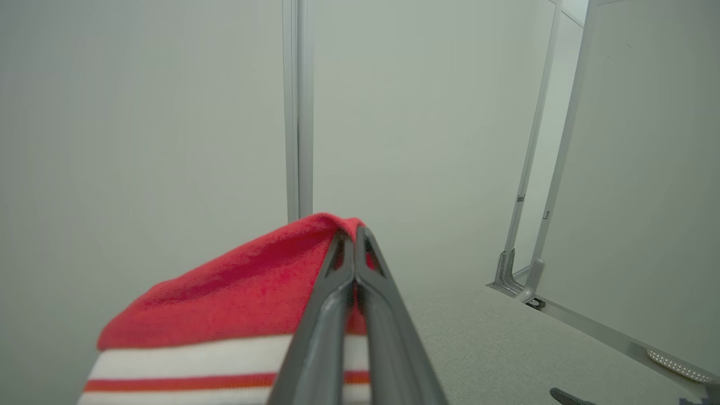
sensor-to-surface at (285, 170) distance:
66.1 centimetres
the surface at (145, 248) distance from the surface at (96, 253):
7.9 centimetres
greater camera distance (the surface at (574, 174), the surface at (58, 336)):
The surface at (574, 174)
